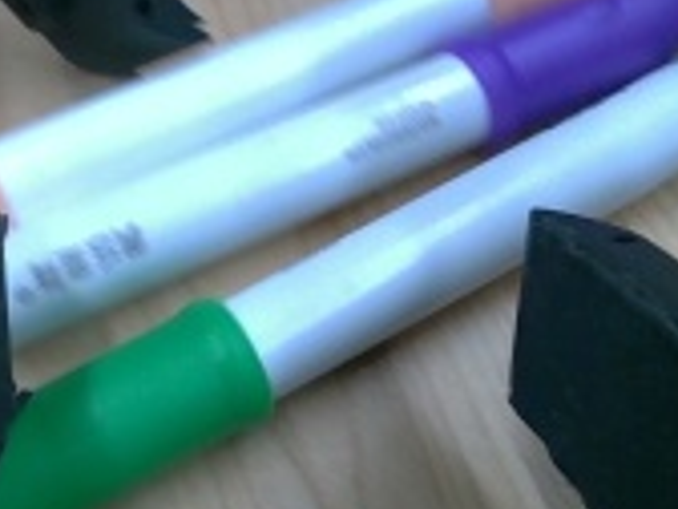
Let me check the distance from the green marker at [385, 272] to the purple marker at [385, 119].
0.9 in
distance from camera to the green marker at [385, 272]?
4.5 in
the purple marker at [385, 119] or the surface at [583, 401] nearer to camera
the surface at [583, 401]
How far off is the surface at [433, 143] from the surface at [583, 401]?
2.0 in
Would you say the surface at [187, 26] is behind the surface at [66, 414], depth-wise, from the camera's view?
yes
